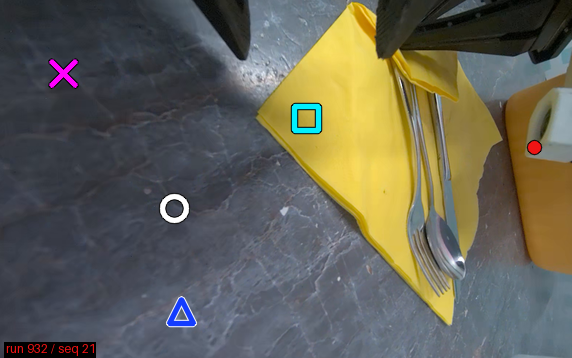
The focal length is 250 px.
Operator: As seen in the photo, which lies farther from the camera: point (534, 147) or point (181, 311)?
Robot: point (534, 147)
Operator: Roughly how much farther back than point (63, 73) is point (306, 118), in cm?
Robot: 4.3
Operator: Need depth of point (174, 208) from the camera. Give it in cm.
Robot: 9.4
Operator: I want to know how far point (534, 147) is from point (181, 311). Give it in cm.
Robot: 19.0
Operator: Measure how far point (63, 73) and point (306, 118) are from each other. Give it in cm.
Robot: 8.9
